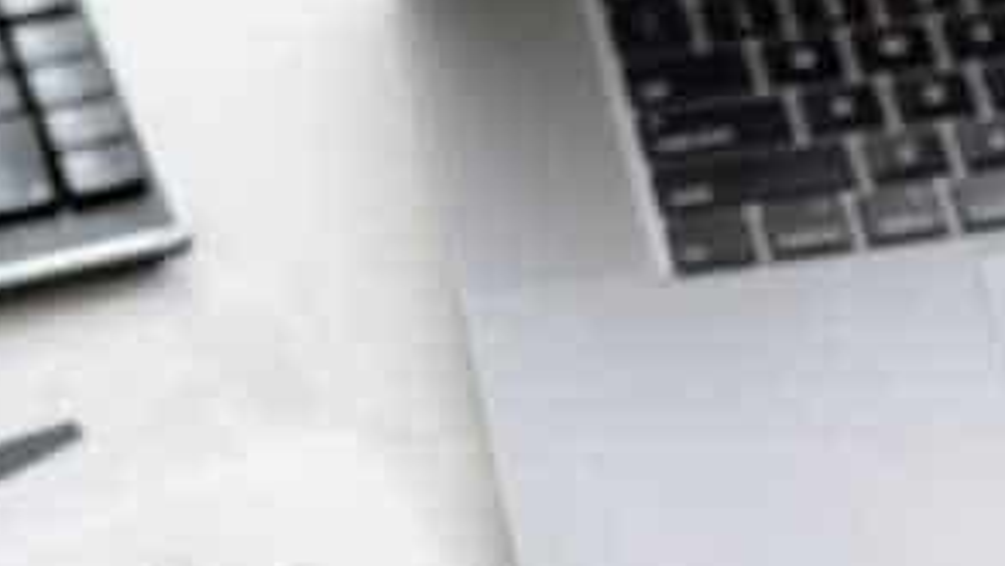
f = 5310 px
> So how far is the keyboard key seen at (756,176) from point (687,73)? (in mm)
approximately 34 millimeters
> I'm wondering how far point (910,149) is from point (66,461). (in mm)
approximately 165 millimeters
> From this vantage point, how far off is the keyboard key seen at (756,176)? (in mm)
approximately 977 millimeters
> distance camera point (66,461)
(in mm)
approximately 924 millimeters
> Tell me the distance from the viewpoint to point (910,149). (in mm)
approximately 981 millimeters
